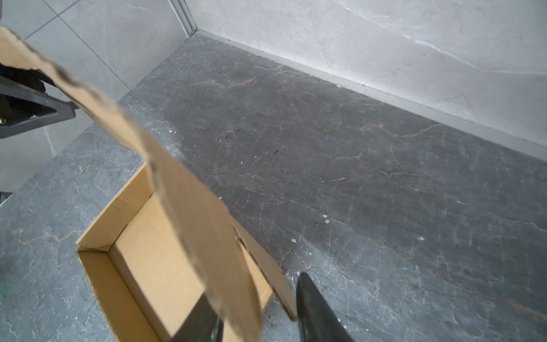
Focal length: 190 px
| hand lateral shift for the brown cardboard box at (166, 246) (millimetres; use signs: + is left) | 149 |
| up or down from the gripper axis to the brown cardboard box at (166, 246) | down |
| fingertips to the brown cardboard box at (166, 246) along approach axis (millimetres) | 166 |
